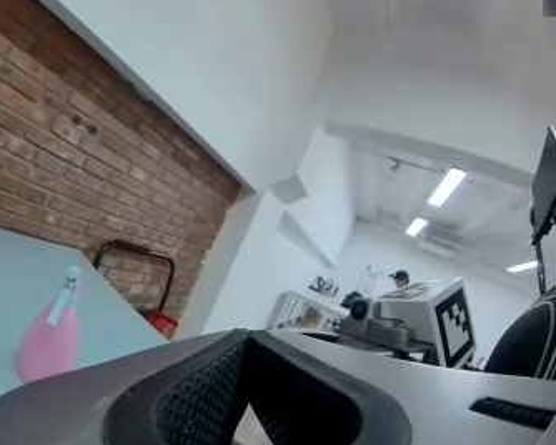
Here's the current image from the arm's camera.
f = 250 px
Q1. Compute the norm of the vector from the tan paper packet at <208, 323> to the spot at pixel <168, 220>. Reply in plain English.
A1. I can't answer that: there isn't a tan paper packet in the photo.

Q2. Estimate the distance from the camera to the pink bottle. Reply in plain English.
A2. The depth is 0.237 meters.

